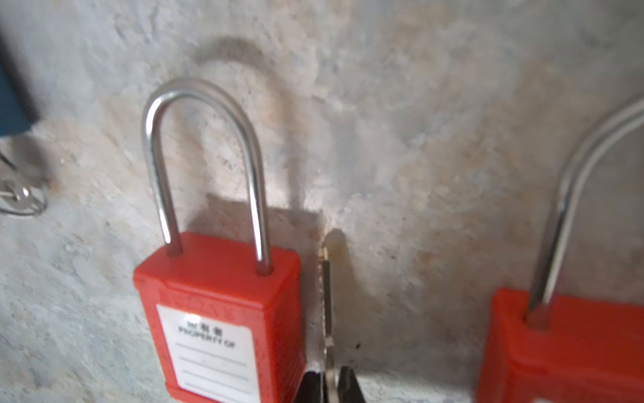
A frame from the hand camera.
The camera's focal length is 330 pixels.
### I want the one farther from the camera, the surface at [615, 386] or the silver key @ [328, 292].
The silver key @ [328, 292]

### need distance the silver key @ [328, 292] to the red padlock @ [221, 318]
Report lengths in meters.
0.027 meters

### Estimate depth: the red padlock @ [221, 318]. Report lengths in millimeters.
77 millimeters

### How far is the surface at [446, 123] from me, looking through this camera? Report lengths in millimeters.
64 millimeters

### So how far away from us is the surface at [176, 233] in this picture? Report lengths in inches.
3.4 inches

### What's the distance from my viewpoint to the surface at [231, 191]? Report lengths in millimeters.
87 millimeters

